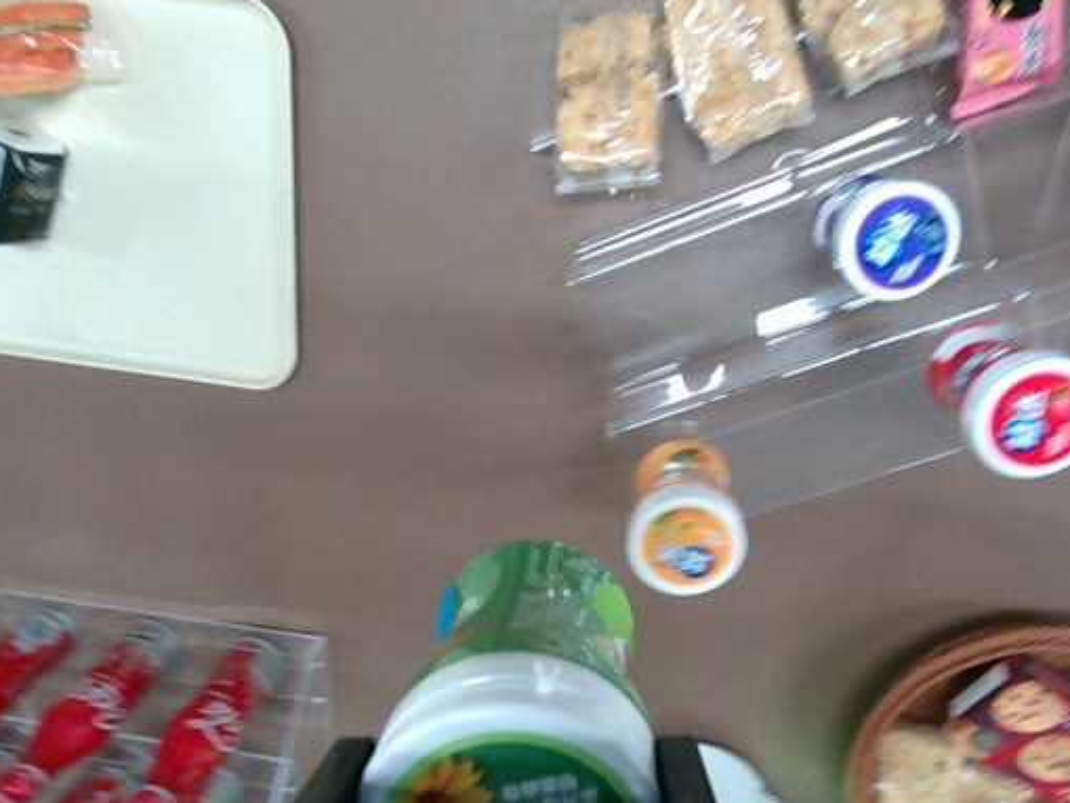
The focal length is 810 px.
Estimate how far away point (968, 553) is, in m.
0.630
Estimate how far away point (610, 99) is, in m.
0.480
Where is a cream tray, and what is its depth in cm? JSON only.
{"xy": [146, 257], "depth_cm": 59.5}
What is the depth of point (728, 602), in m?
0.669
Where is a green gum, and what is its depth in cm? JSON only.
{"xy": [511, 783], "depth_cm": 13.3}
